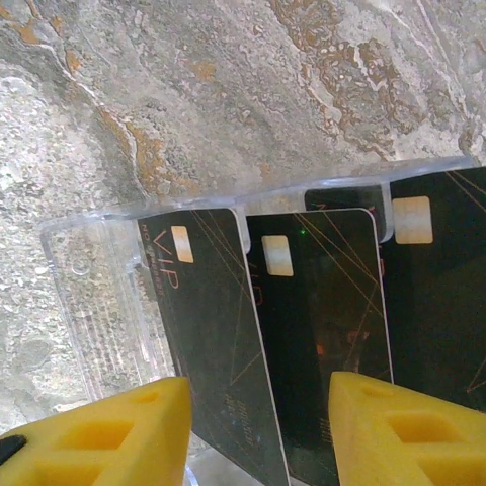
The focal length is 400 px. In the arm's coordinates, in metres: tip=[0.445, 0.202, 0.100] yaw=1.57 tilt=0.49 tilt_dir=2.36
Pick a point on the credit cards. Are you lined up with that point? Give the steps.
Credit cards: at (321, 324)
Where the gripper would land: (243, 371)
Offset right in the picture ≈ 0.018 m
Offset up in the picture ≈ 0.014 m
Picture right, in the arm's axes = (cos(yaw), sin(yaw)) = (cos(1.57), sin(1.57)) = (0.001, 1.000)
Picture up, in the arm's axes = (-sin(yaw), cos(yaw)) = (-1.000, 0.001)
Move = offset right × picture right + offset up × picture up = 0.018 × (0.001, 1.000) + 0.014 × (-1.000, 0.001) = (-0.014, 0.018) m
New position = tip + move = (0.445, 0.202) + (-0.014, 0.018) = (0.431, 0.220) m
Distance to move = √((-0.014)² + 0.018²) = 0.023 m
Lined up (within 0.02 m)? 0.023 ≥ 0.02, so no
